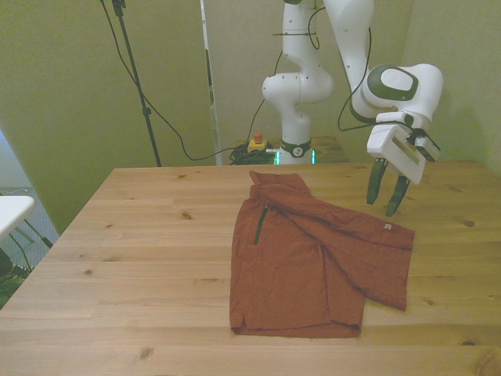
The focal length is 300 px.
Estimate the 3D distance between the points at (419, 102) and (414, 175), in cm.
16.5
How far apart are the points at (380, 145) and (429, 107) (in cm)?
16.0
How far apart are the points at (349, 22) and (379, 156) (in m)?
0.340
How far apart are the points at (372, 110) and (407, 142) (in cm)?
12.0
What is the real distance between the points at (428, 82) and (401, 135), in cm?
13.9
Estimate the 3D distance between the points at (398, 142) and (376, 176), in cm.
8.8
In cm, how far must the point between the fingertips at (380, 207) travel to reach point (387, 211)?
4.1
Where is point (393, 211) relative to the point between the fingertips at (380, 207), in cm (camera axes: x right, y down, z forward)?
3.8, 1.0, 1.6
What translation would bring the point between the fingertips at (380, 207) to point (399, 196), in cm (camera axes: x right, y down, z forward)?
5.3, -2.6, 1.9
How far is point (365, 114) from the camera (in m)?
0.773
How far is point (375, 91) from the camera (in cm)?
67.9
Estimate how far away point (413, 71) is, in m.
0.684
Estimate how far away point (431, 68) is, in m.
0.681
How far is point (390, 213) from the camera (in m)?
0.706
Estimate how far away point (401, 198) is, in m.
0.708
